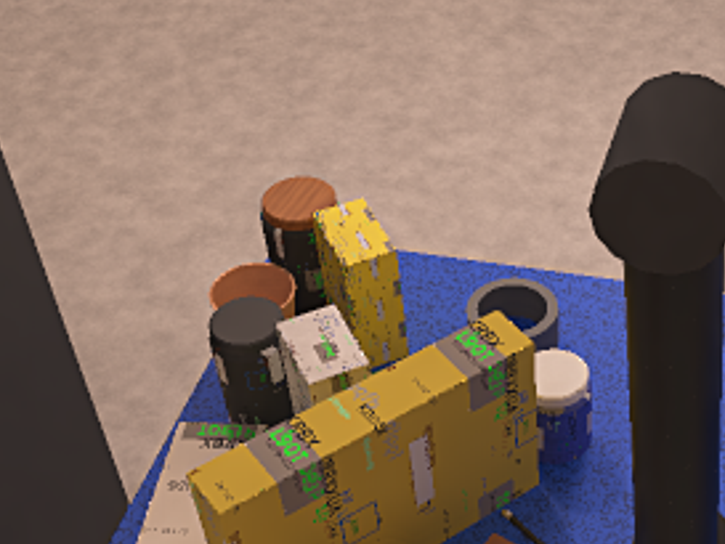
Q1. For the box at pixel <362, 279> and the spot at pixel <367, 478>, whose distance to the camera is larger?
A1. The box at pixel <362, 279>

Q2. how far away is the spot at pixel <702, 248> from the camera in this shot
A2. Roughly 2.6 feet

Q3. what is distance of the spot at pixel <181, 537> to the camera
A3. Roughly 4.3 feet

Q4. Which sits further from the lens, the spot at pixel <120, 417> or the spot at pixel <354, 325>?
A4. The spot at pixel <120, 417>

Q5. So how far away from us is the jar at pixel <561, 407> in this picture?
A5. Roughly 4.4 feet

